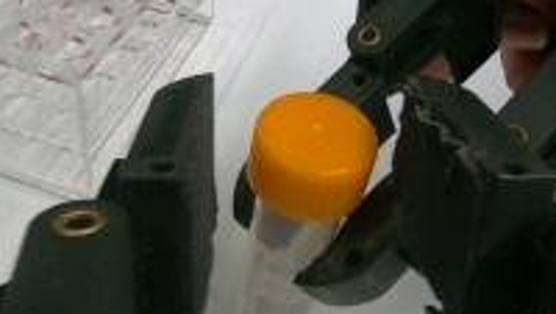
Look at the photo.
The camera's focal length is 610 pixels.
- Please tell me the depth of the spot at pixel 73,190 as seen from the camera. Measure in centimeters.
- 26.2 cm
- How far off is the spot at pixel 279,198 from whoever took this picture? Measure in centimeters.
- 10.0 cm
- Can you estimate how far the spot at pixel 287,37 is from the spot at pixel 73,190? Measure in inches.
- 6.5 in
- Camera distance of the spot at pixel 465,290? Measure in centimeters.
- 7.7 cm
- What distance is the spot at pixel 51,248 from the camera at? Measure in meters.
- 0.066 m
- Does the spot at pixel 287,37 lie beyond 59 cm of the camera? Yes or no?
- No
